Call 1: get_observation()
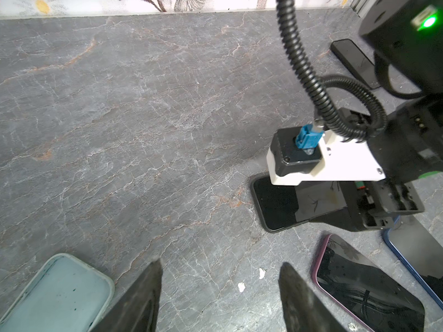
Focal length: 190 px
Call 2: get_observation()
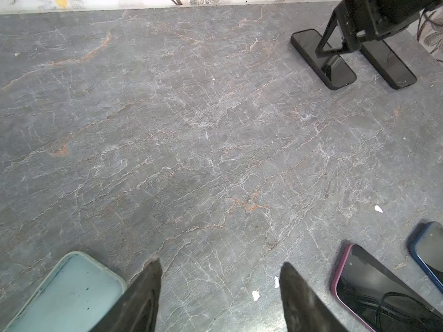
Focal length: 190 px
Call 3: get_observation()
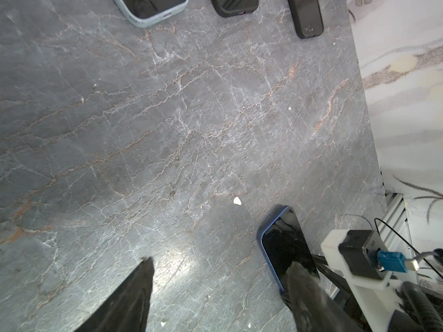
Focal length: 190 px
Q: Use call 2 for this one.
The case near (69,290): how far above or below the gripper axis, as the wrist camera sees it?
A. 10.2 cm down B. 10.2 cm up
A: A.
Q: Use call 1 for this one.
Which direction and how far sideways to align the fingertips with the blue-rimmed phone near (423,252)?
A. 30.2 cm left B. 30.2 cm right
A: B.
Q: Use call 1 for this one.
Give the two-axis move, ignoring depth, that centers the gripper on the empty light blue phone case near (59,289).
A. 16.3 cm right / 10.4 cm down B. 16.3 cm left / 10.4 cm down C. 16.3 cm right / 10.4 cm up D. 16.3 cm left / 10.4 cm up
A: B.
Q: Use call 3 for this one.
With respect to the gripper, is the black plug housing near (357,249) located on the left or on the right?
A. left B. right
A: B.
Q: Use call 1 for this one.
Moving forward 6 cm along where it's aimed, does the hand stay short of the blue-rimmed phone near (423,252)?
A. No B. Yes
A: B.
